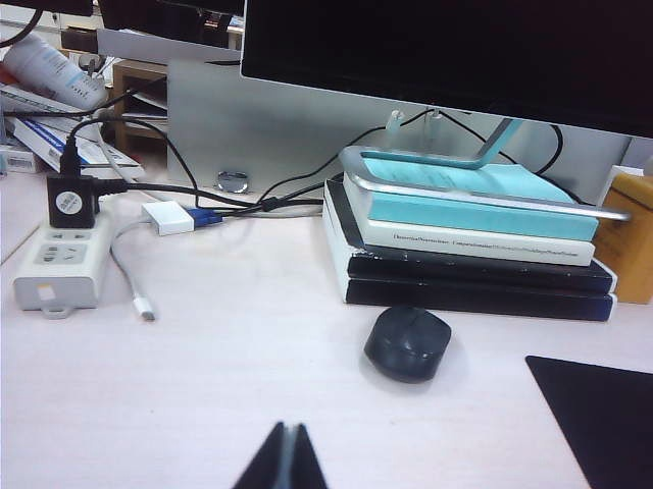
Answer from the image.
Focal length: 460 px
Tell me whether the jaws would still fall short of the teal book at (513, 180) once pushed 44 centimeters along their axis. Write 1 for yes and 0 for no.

0

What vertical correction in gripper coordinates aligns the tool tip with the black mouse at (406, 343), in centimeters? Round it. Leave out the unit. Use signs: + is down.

7

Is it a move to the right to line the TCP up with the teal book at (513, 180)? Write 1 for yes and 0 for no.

1

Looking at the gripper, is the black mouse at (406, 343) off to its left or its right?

right

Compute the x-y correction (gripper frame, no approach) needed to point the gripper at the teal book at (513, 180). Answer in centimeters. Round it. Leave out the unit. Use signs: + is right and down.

14, 5

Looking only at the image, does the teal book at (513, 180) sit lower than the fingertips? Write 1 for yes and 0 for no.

0

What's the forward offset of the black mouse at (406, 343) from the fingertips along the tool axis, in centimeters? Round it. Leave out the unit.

11

